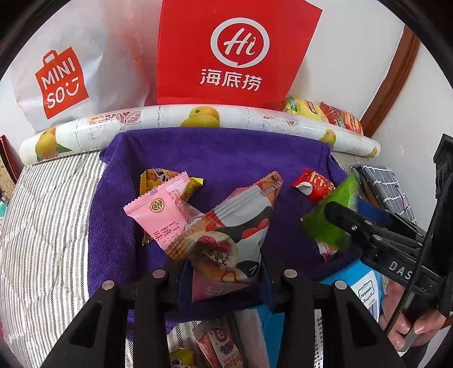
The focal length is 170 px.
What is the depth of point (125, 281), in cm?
10.5
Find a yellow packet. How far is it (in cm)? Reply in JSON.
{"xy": [151, 178], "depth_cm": 12.3}
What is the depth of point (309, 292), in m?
0.060
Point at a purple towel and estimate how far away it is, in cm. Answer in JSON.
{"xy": [232, 158], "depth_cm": 24.0}
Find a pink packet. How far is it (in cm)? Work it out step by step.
Location: (158, 210)
Edge pixels: (143, 229), (187, 184)
Span in the image = √((187 − 143)² + (229 − 184)²) = 63 px
True span ≈ 4.7 cm
Distance = focal length × true span ÷ span in the image = 170 × 4.7 ÷ 63 = 12.7 cm
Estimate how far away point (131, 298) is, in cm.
6.2
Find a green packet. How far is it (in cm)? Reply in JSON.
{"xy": [315, 224], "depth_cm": 16.4}
